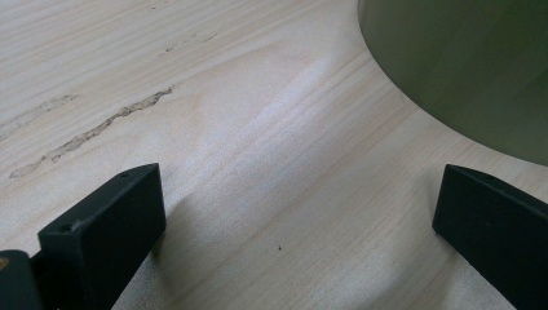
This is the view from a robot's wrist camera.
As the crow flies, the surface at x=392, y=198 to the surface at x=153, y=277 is 8.5 cm.
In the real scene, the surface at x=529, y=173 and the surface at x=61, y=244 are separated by 14.6 cm, point to point.
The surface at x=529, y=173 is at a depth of 10.4 cm.
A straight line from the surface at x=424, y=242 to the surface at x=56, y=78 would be 16.4 cm long.
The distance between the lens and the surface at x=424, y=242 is 9.3 cm.
